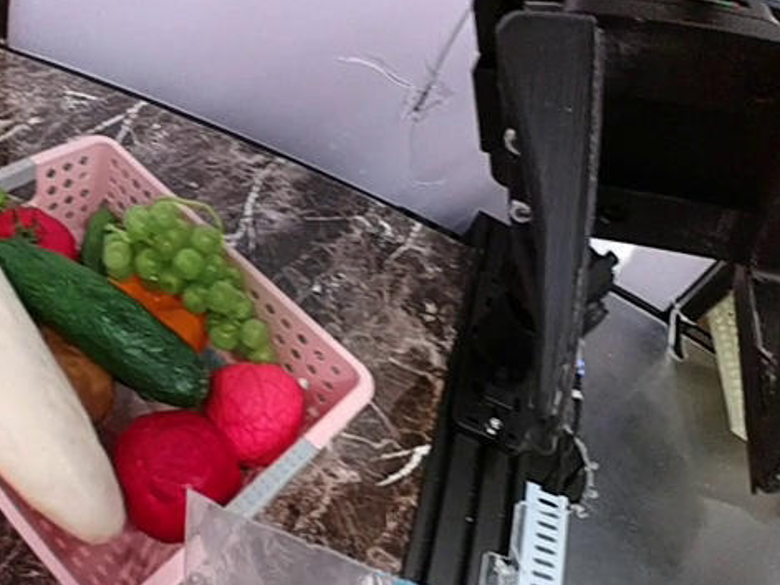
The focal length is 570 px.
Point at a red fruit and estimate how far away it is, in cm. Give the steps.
Location: (257, 401)
Opposite edges: (255, 363), (255, 464)
Size in the image = 464 − 363 = 101 px
Physical size ≈ 5.9 cm
Depth = focal length × physical size ÷ size in the image = 570 × 5.9 ÷ 101 = 33.3 cm
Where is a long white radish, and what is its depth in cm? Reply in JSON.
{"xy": [10, 398], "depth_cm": 21.4}
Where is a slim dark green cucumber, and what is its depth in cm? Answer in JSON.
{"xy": [68, 297], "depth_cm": 27.5}
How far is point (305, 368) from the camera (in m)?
0.362
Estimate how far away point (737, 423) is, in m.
0.585
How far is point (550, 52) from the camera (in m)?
0.091
